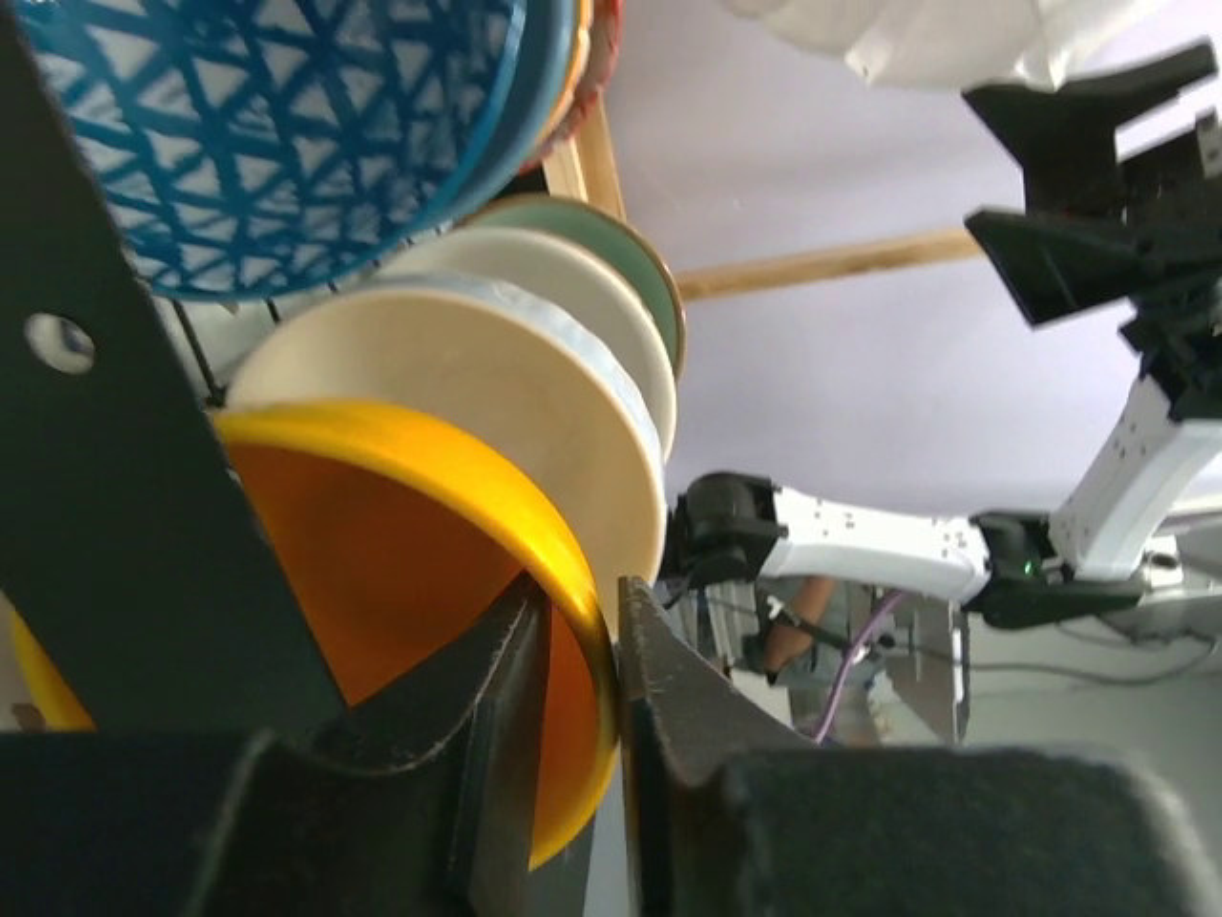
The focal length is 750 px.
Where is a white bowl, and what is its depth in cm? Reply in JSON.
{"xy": [472, 352], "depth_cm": 16.8}
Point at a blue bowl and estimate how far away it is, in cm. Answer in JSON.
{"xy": [264, 142], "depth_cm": 16.5}
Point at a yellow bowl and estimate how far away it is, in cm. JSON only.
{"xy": [388, 511], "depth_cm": 16.2}
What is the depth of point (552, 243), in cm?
22.5
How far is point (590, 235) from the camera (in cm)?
30.2
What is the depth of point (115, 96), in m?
0.156
